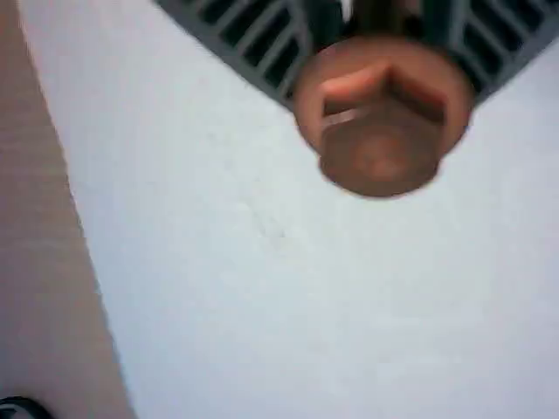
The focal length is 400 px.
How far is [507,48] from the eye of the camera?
0.212 feet

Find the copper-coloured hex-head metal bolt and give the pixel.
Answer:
(380,123)

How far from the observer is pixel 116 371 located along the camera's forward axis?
0.204 meters

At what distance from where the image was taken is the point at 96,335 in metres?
0.203

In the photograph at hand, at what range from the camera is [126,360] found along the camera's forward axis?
0.670 ft
